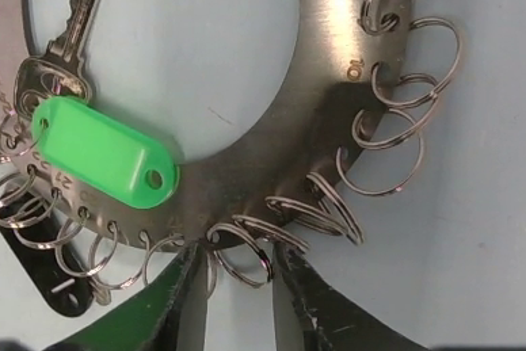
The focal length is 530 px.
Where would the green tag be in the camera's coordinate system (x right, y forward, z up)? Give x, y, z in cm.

(-4.8, 15.9, 1.5)

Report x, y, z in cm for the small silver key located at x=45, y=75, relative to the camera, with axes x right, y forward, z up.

(-6.3, 16.8, 3.8)

